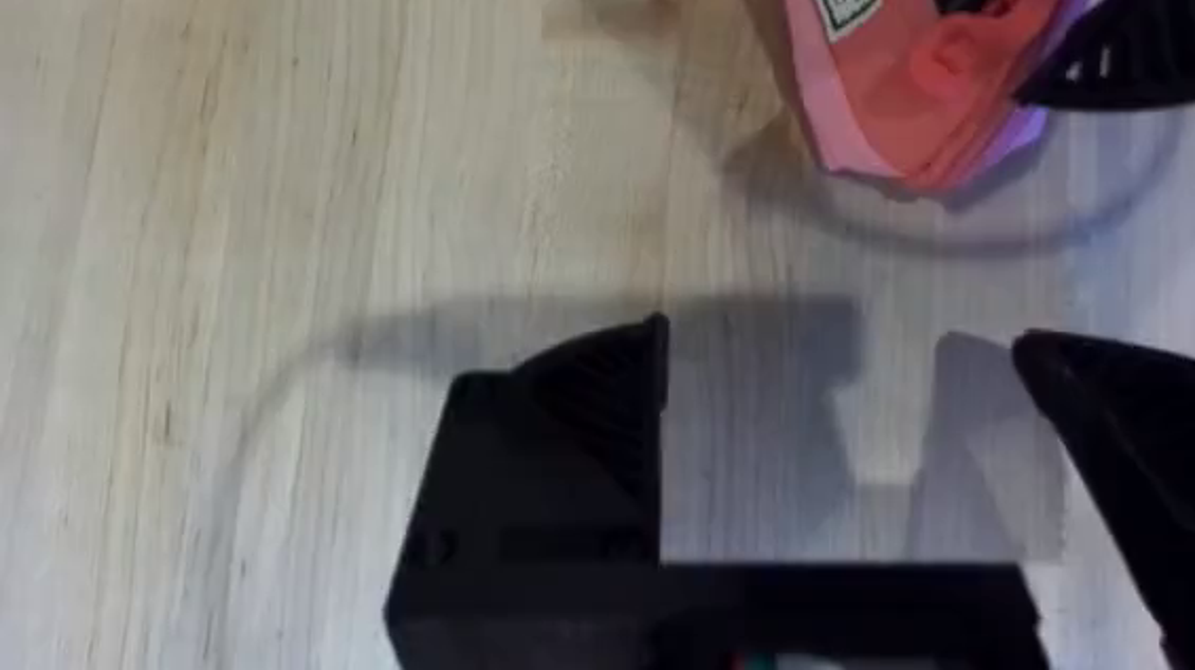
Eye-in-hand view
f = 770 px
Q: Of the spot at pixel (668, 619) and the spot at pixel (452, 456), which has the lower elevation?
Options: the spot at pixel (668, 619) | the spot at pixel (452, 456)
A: the spot at pixel (452, 456)
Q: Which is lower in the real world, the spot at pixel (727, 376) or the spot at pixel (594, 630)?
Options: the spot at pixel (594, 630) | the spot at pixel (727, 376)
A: the spot at pixel (727, 376)
